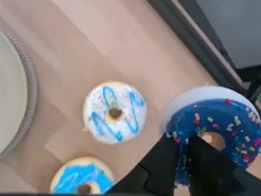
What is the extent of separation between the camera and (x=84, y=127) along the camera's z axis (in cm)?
34.1

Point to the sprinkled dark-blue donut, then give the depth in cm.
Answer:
[219,132], 10.7 cm

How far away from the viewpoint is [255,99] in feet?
1.201

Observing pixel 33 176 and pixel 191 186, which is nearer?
pixel 191 186

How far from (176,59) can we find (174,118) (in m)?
0.272

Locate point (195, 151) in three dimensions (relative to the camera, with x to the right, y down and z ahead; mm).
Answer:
(24, 20, 87)

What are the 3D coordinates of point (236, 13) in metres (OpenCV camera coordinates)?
(0.475, -0.375, 1.057)

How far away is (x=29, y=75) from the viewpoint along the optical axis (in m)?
0.316

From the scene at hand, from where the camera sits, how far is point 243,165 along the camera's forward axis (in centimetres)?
11.3

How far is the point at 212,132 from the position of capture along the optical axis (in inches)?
4.24

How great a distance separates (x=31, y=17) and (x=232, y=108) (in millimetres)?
304

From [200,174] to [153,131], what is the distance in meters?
0.280

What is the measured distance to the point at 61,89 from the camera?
0.337m

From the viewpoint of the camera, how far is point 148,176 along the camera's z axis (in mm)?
67

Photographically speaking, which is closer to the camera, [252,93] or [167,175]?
[167,175]

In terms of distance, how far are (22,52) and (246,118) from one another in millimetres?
292

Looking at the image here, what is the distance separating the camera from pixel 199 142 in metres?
0.092

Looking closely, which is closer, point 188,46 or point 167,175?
point 167,175
